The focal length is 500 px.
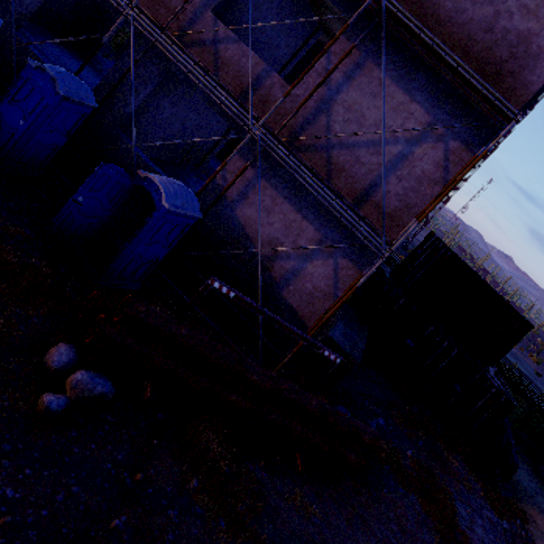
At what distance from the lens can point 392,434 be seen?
603 inches

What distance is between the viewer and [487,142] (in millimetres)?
10985

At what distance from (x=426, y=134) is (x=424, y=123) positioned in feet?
0.89

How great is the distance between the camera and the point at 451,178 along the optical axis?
11.5 m

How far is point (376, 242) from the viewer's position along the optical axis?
10.6 meters

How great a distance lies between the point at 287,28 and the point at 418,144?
871 cm

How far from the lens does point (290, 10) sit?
16398mm

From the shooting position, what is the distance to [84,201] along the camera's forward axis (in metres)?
10.3

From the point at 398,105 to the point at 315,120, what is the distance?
82.7 inches

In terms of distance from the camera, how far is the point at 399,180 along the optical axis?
11868 millimetres

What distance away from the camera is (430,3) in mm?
11000

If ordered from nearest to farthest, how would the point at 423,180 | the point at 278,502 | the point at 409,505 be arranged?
1. the point at 278,502
2. the point at 423,180
3. the point at 409,505

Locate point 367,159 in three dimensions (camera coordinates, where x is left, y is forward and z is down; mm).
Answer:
(-2418, 11995, -2848)

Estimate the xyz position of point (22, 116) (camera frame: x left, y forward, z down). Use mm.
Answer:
(5145, 10983, -3368)

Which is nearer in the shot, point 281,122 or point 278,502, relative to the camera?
point 278,502

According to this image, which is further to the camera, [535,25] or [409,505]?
[409,505]

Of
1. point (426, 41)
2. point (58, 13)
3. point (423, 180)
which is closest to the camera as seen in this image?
point (426, 41)

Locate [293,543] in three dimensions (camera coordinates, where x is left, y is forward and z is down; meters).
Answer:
(-0.46, 8.96, 4.43)

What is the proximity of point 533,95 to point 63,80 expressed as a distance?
10639 mm

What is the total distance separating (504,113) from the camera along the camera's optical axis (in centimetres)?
1023

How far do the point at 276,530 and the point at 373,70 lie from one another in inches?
389

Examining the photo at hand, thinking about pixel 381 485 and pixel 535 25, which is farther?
pixel 381 485

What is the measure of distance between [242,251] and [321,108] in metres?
4.17
